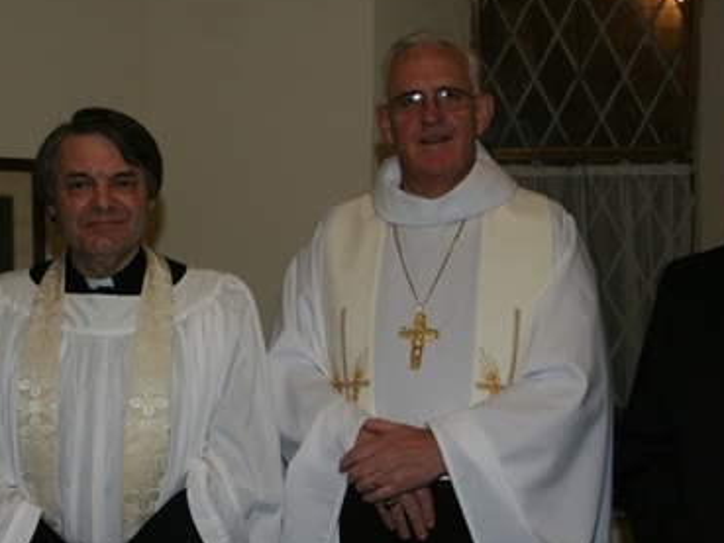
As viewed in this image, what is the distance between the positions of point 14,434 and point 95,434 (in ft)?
0.65

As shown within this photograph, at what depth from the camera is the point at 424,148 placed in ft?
9.49

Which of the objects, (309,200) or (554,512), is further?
(309,200)

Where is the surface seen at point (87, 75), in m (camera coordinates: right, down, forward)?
(-1.12, -0.80, 4.35)

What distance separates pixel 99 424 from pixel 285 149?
212 cm

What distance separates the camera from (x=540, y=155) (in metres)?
5.01

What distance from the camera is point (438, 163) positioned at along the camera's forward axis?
9.52ft

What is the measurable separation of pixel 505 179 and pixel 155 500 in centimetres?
131

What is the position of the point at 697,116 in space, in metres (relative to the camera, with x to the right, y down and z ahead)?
(1.51, -0.70, 4.94)

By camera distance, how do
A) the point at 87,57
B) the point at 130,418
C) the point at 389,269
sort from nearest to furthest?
the point at 130,418
the point at 389,269
the point at 87,57

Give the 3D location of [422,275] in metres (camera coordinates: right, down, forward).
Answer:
(0.17, 0.01, 3.04)

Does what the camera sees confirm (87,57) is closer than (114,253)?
No

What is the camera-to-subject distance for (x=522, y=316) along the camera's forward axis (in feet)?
9.57

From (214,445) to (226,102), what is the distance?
2219 mm

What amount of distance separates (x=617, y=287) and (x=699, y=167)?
644mm

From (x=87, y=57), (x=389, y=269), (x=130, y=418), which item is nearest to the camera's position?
(x=130, y=418)

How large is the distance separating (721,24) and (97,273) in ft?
10.8

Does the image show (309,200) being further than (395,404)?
Yes

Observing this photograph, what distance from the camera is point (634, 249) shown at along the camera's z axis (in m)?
4.94

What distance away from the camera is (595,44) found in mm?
5020

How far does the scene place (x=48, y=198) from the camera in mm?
2673

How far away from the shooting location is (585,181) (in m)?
4.99

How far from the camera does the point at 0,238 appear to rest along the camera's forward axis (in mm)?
4025
